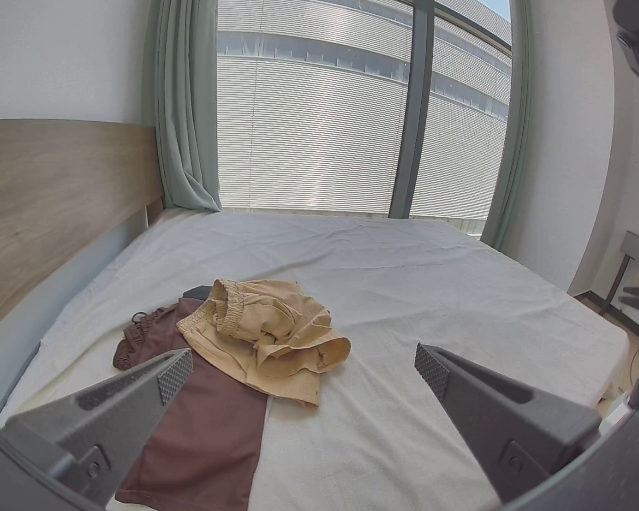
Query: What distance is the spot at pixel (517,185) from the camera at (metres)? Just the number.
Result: 1.654
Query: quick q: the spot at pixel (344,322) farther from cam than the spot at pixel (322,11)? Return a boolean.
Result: False
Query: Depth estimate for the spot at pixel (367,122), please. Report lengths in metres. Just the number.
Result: 1.436
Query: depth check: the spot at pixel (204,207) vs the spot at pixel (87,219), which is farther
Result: spot at pixel (204,207)
